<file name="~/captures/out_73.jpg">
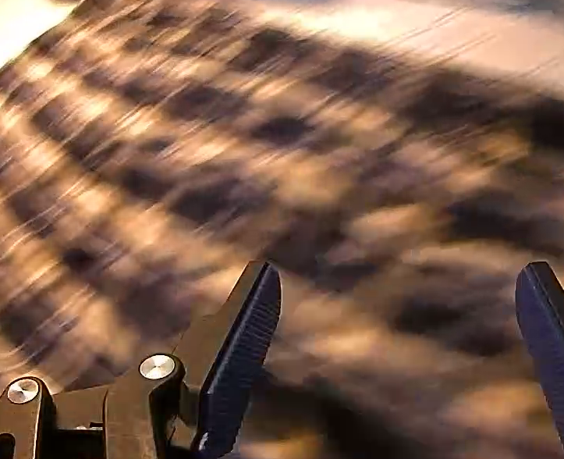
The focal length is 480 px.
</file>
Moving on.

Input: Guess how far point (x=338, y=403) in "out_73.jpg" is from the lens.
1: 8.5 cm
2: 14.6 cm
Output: 2
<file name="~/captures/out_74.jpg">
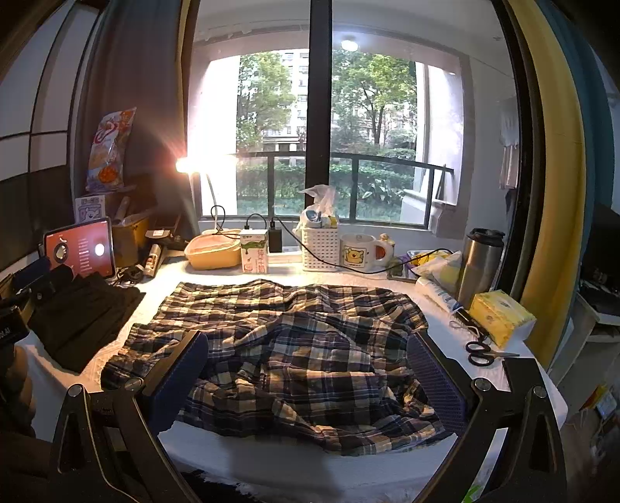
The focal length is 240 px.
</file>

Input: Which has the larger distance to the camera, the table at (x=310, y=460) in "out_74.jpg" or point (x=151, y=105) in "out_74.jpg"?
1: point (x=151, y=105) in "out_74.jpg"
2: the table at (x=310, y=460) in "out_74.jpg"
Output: 1
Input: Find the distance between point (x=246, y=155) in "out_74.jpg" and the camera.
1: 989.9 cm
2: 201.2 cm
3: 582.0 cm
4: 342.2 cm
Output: 2
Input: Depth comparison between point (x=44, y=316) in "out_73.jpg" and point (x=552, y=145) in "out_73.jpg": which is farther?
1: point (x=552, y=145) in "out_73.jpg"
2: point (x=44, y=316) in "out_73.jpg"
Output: 2
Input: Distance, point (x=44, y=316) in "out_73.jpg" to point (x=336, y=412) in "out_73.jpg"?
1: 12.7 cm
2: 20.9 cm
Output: 1
